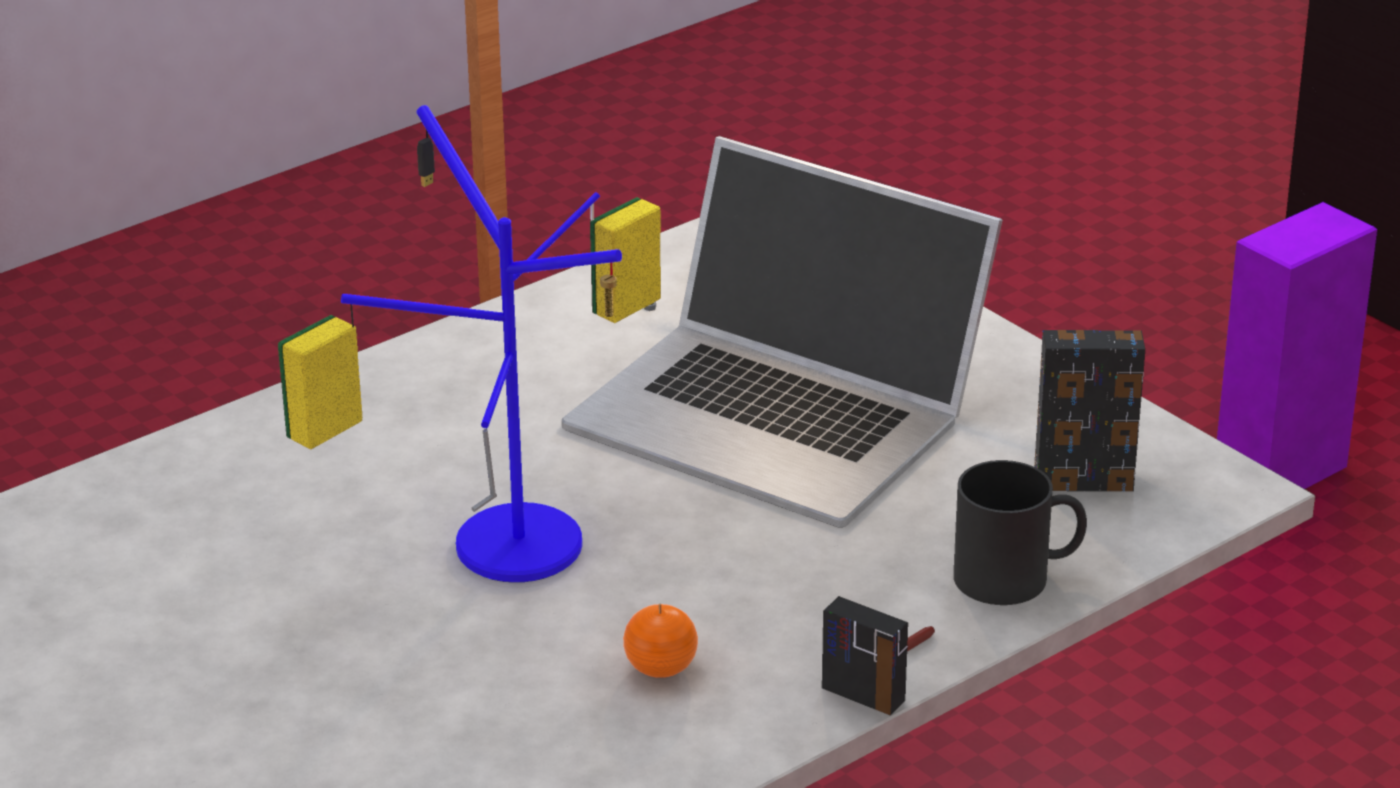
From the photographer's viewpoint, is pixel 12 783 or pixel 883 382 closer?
pixel 12 783

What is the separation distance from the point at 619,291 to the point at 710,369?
357mm

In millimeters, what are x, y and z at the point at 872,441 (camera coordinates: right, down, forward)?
(179, 49, 3174)

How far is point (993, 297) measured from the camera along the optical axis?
205.85 inches

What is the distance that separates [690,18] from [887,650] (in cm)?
352.2

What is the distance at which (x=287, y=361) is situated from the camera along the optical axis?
284.7 centimetres

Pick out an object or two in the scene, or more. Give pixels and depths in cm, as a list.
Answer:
- sponge [636,262]: 296.2 cm
- box [864,655]: 279.0 cm

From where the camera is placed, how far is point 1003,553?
2919 millimetres

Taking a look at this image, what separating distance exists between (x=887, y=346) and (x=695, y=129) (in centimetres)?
256.5

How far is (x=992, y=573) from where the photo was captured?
9.624ft

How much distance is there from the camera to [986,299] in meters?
5.223

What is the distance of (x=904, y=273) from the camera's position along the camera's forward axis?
10.592ft

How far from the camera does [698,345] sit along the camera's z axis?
3339 millimetres

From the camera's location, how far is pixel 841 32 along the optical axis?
6120 millimetres

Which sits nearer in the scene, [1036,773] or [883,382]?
[883,382]

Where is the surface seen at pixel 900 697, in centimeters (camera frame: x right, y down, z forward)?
(18.4, 27.9, 281.3)

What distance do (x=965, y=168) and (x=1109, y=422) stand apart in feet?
8.513

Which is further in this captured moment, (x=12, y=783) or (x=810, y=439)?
(x=810, y=439)
